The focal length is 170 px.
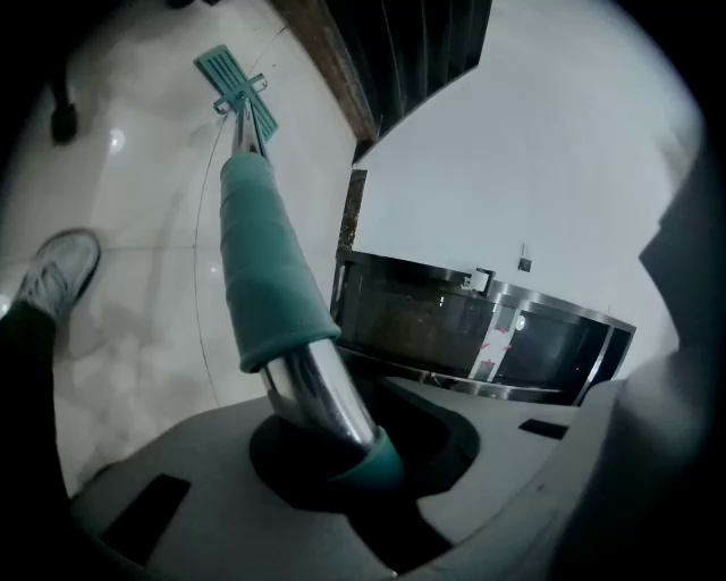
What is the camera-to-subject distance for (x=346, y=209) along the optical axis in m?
1.15

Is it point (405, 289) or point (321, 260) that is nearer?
point (321, 260)

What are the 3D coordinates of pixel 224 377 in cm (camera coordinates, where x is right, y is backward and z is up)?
(-50.3, -47.5, -31.4)

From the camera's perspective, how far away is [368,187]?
1104 mm

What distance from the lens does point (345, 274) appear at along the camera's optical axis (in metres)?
1.40

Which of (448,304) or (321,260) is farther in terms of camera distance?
(448,304)

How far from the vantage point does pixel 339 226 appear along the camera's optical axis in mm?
1110

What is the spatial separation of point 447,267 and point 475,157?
31.99 inches

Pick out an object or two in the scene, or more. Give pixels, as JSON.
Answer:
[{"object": "shaft", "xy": [312, 387]}]

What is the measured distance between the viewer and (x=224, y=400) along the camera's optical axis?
46.8 cm

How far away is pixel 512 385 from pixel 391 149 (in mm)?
2285

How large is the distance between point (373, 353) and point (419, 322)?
20.33 inches

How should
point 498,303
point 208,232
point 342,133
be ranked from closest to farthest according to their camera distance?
point 208,232, point 342,133, point 498,303

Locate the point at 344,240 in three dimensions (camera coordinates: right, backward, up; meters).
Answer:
(-0.143, -1.201, 0.363)

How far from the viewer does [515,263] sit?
3.079ft

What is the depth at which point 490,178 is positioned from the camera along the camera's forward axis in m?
0.88

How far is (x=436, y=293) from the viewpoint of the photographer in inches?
52.37

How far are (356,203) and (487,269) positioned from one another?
39.47 inches
